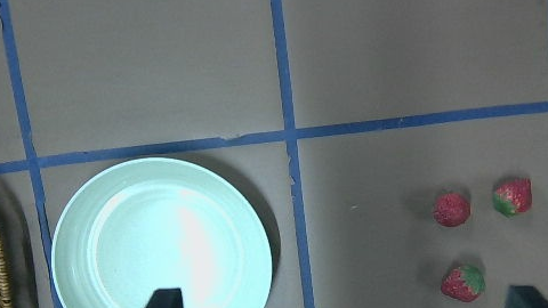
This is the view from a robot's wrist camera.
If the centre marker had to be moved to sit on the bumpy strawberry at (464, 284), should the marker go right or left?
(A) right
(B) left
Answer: (A)
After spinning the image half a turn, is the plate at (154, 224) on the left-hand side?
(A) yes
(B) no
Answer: (B)
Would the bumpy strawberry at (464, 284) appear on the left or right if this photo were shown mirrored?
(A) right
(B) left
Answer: (B)
